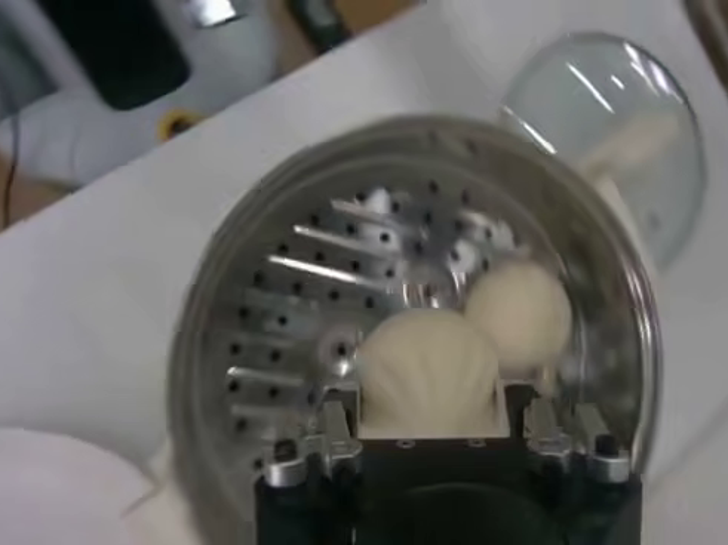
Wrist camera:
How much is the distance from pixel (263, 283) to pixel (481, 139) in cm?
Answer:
15.9
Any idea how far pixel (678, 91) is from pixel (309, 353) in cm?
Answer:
56.0
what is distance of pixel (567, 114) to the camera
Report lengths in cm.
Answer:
53.5
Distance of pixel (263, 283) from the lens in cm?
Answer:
31.5
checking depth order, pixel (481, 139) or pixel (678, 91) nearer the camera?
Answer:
pixel (481, 139)
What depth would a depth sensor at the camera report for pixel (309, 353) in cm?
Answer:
32.0
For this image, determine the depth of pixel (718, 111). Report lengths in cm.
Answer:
57.9
